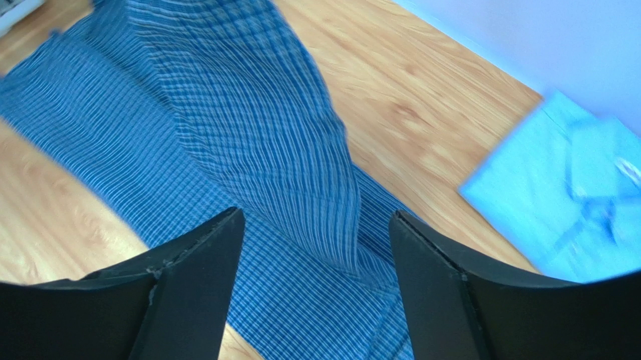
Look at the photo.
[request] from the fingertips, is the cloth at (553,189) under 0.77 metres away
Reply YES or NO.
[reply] YES.
